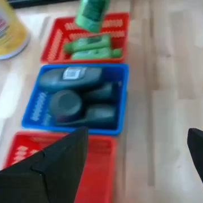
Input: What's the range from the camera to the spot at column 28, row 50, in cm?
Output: 44.2 cm, roughly.
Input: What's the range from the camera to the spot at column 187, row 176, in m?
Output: Around 0.241 m.
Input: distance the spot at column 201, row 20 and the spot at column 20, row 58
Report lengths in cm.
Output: 40.2 cm or so.
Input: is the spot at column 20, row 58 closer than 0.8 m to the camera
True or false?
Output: true
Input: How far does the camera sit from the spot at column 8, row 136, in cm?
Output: 34.8 cm from the camera.
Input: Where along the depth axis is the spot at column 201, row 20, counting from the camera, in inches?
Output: 14.1 in, roughly.
